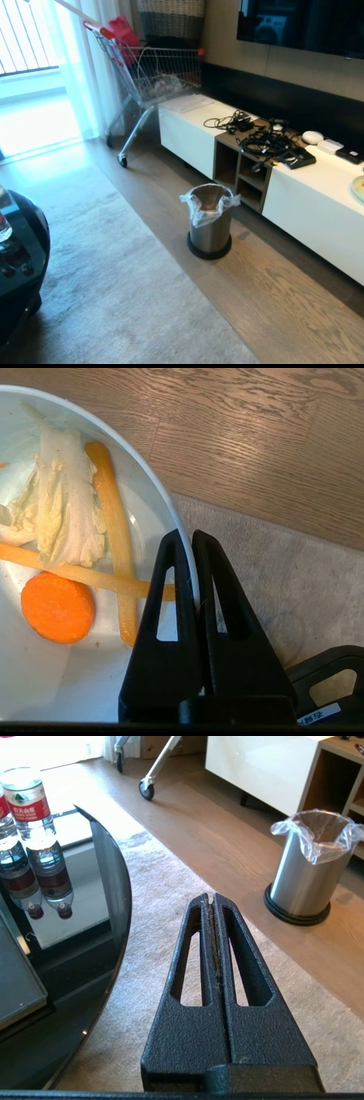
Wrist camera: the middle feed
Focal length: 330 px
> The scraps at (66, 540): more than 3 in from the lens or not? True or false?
True.
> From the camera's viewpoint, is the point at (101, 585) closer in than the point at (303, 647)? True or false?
True.
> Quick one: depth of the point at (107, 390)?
28.3 in.
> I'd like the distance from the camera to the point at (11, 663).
5.4 in.
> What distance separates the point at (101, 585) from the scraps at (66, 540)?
0.9 in.
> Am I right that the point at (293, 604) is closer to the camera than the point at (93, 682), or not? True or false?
False.
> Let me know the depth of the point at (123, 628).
5.6 in.
